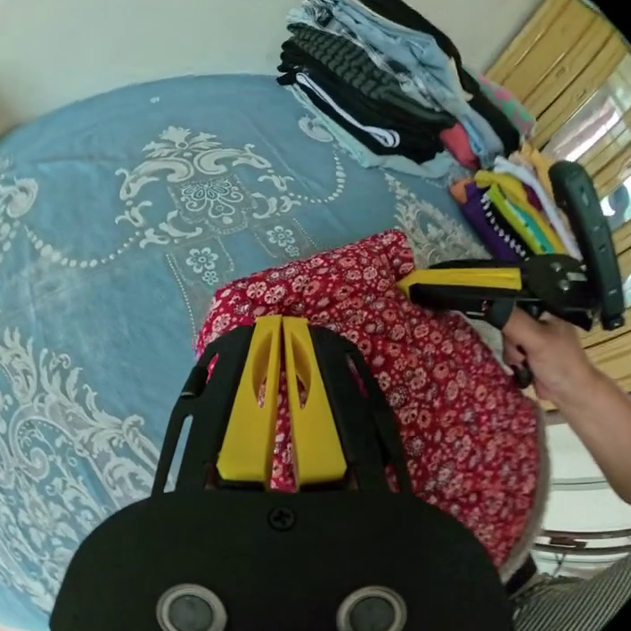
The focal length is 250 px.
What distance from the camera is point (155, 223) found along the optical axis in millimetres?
312

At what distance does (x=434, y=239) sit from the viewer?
0.54m

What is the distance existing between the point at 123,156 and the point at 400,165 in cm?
63.8

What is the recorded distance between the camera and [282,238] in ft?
1.25

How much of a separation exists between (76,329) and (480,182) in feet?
3.17

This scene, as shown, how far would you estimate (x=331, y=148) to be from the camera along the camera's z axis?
53.0cm

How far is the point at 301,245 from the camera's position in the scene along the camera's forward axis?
391 millimetres

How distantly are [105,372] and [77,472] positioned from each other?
133mm

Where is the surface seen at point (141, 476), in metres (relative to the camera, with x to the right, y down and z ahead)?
(-0.192, 0.182, 0.201)

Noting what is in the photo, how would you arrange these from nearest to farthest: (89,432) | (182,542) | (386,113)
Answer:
(182,542) < (89,432) < (386,113)

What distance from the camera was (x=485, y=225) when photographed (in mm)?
616

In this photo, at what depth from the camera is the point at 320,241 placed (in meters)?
0.41

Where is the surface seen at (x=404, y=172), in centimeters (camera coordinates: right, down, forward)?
(24.8, -38.5, 60.4)

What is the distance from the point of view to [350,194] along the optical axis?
484mm

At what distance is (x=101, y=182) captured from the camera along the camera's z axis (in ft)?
0.96

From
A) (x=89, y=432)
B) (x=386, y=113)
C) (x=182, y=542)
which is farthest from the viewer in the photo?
(x=386, y=113)

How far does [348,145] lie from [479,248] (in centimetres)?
45.0

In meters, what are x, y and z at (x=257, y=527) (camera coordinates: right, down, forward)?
(-0.011, 0.046, 0.042)

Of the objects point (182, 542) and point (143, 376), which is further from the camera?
point (143, 376)

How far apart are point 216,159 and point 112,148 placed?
220 millimetres

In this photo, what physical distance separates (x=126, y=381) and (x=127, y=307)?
0.315 ft

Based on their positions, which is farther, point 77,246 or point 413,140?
point 413,140
